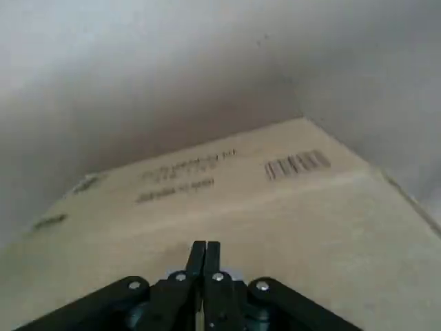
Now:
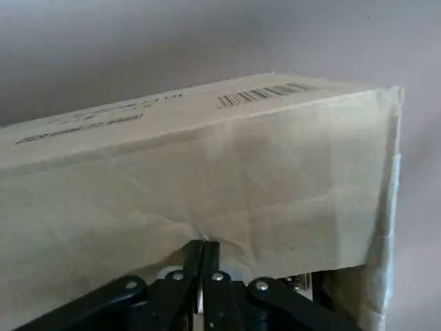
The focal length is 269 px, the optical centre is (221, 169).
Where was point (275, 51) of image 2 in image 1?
[305, 99]
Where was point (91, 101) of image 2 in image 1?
[163, 147]
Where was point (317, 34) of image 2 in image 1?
[339, 83]
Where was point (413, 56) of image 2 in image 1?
[427, 91]
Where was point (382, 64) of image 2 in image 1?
[398, 100]
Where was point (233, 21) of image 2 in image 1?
[269, 80]
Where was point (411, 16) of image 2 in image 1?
[422, 60]
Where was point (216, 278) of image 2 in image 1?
on the gripper
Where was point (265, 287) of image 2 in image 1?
on the gripper
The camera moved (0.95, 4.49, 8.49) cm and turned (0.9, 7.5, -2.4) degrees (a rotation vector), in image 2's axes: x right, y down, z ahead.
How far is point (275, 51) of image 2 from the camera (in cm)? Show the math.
Match in image 1: (305, 99)
Lens distortion: small
Without the rotation = (305, 99) rotated by (-0.9, -7.5, 2.4) degrees = (270, 108)
Disparity in y = 108 - 51 = 57 px
Pixels from centre = 108 - 169 = -61 px
Depth = (focal length · move down - pixels from centre · move ahead) / disparity = (269 · 4.49 - (-61) · 8.49) / 57 = (1207.81 - (-517.89)) / 57 = 1725.7 / 57 = 30.3 cm
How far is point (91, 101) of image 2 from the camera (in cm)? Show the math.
Match in image 1: (163, 147)
Lens distortion: small
Without the rotation = (163, 147) rotated by (-0.9, -7.5, 2.4) degrees = (126, 147)
Disparity in y = 147 - 101 = 46 px
Pixels from centre = 147 - 169 = -22 px
Depth = (focal length · move down - pixels from centre · move ahead) / disparity = (269 · 4.49 - (-22) · 8.49) / 46 = (1207.81 - (-186.78)) / 46 = 1394.59 / 46 = 30.3 cm
